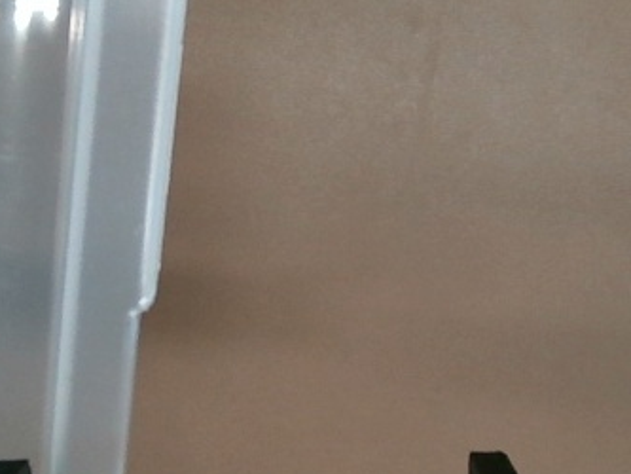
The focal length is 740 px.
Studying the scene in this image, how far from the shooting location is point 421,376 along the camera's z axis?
344mm

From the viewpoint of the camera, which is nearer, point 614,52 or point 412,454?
point 614,52

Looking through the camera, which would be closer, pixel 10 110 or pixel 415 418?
pixel 10 110

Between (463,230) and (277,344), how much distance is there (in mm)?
98

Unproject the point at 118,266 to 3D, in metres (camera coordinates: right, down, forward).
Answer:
(-0.039, 0.006, 0.143)

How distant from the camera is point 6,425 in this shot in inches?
8.84

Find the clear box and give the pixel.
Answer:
(118, 218)

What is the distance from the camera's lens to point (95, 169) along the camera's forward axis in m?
0.14

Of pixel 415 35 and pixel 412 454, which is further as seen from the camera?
pixel 412 454

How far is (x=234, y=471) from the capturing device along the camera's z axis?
340mm

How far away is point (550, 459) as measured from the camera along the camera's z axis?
36.4cm

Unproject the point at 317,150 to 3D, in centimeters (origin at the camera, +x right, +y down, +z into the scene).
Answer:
(0.1, -3.7, 31.4)

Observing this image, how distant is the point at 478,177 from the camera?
32.7 cm

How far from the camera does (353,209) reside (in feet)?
1.06

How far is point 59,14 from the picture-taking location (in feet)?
0.68

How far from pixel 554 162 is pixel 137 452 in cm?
22.8
